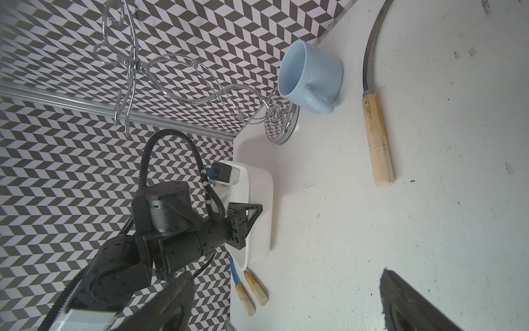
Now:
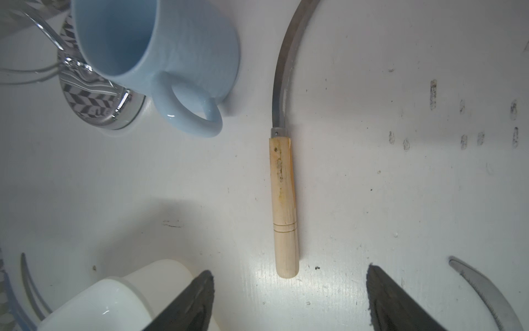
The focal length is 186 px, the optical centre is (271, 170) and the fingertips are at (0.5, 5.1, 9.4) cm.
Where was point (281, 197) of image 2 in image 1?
[372, 128]
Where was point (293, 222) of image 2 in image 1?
[382, 144]
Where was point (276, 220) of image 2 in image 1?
[370, 145]
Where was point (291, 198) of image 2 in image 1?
[380, 129]
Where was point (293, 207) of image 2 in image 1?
[382, 135]
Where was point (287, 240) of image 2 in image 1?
[379, 155]
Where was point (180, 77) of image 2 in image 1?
[315, 87]
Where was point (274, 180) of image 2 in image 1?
[366, 121]
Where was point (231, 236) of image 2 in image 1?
[343, 178]
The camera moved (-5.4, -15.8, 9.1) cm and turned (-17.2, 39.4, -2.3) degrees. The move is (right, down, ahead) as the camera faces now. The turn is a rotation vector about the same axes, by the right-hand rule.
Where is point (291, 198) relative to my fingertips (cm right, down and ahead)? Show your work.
Match in image 1: (380, 129)
Lens distortion: small
Corrected for the turn = (380, 129) rotated by (17.2, -39.4, 2.3) degrees = (247, 75)
Disparity in y = 75 - 198 = -123 px
Pixels from centre = 75 - 170 = -95 px
Depth = (focal length · move down - pixels from centre · move ahead) / disparity = (186 · (-15.8) - (-95) · 9.1) / (-123) = (-2938.8 - (-864.5)) / (-123) = -2074.3 / (-123) = 16.9 cm
Right of the camera = (x - centre x) · depth / focal length = (291 - 271) · 16.9 / 186 = 1.8 cm
Down from the camera = (y - centre y) · depth / focal length = (198 - 170) · 16.9 / 186 = 2.5 cm
Offset = (right, down, depth) - fingertips = (1.8, 2.5, 16.9) - (0.5, 5.1, 9.4) = (1.3, -2.6, 7.5) cm
Between the fingers? no
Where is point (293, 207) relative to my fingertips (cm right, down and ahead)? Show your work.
Match in image 1: (382, 135)
Lens distortion: small
Corrected for the turn = (382, 135) rotated by (17.2, -39.4, 2.3) degrees = (248, 82)
Disparity in y = 82 - 207 = -125 px
Pixels from centre = 82 - 170 = -88 px
Depth = (focal length · move down - pixels from centre · move ahead) / disparity = (186 · (-15.8) - (-88) · 9.1) / (-125) = (-2938.8 - (-800.8)) / (-125) = -2138 / (-125) = 17.1 cm
Right of the camera ≈ 2.0 cm
Down from the camera ≈ 3.2 cm
Offset = (right, down, depth) - fingertips = (2.0, 3.2, 17.1) - (0.5, 5.1, 9.4) = (1.5, -1.9, 7.7) cm
Between the fingers? no
